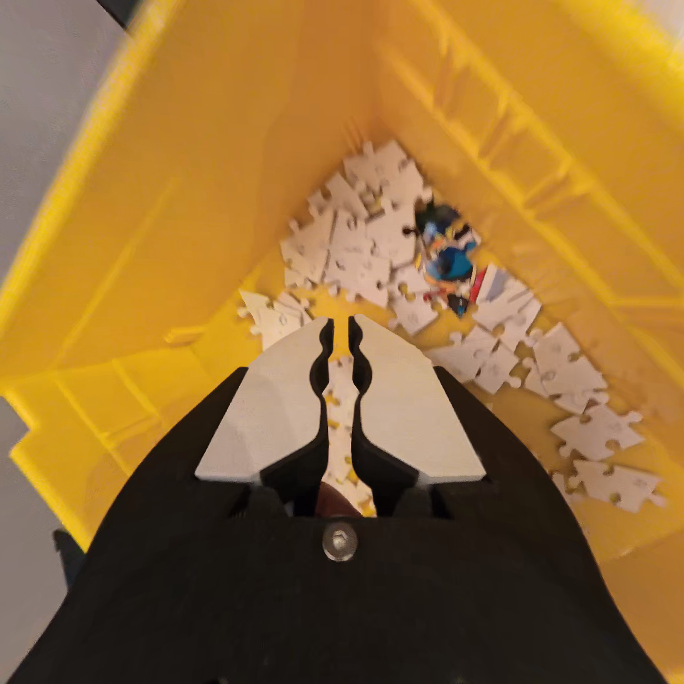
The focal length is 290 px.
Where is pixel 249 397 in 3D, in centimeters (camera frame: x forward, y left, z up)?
(8.3, 2.7, -1.6)

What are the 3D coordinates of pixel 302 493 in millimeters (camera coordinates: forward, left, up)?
(74, 10, -39)

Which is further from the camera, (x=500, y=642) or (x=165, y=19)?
(x=165, y=19)

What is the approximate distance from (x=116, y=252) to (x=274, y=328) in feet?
0.288

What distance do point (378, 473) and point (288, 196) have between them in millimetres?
141

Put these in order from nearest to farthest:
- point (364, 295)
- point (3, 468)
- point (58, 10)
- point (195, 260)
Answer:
point (195, 260) → point (364, 295) → point (58, 10) → point (3, 468)

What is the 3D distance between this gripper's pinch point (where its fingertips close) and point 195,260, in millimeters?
79

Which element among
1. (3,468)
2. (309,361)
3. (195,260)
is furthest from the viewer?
(3,468)

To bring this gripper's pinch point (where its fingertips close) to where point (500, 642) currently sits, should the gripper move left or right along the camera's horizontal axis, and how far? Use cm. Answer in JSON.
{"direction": "right", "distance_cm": 2.1}

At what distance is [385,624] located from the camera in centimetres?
4.0

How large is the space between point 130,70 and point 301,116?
0.060 meters

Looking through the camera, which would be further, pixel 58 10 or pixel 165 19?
pixel 58 10

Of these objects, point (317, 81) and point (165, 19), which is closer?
point (165, 19)

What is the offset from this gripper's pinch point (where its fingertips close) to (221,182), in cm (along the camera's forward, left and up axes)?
(-2.6, 4.9, 5.4)

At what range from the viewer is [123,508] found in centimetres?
5.7

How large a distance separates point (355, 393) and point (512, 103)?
0.460ft

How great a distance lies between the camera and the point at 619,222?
0.248ft

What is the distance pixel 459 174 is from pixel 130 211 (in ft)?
0.420

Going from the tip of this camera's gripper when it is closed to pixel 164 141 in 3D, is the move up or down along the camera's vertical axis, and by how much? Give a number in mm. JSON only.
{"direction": "up", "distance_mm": 53}

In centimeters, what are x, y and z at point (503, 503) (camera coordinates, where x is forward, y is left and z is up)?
(5.8, -3.3, -3.3)

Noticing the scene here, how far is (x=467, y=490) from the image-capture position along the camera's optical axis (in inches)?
2.38

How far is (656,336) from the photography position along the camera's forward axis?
9.4 cm

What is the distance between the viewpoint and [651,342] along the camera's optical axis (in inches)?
3.83

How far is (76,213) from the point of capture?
0.299 ft

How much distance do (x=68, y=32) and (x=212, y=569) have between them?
12.68 inches

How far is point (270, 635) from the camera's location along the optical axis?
0.130 ft

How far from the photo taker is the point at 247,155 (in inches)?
4.52
